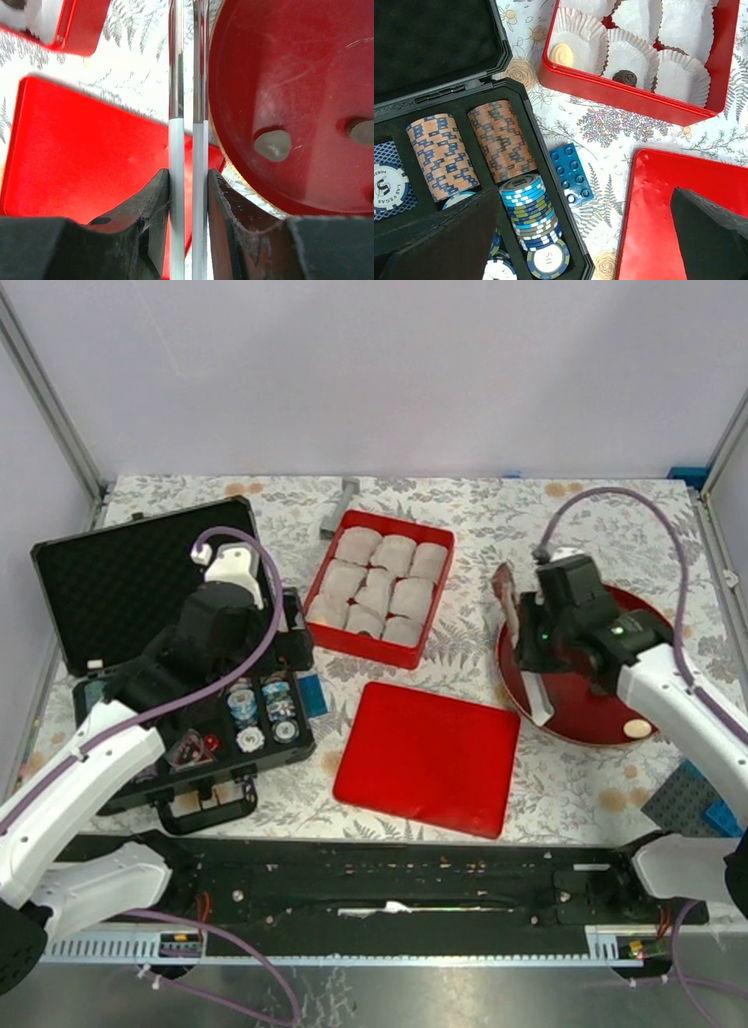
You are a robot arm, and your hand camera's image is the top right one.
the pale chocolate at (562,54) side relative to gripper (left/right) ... left
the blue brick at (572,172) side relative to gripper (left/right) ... left
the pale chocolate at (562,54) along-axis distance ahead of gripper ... 22.2 cm
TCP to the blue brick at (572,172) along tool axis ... 11.6 cm
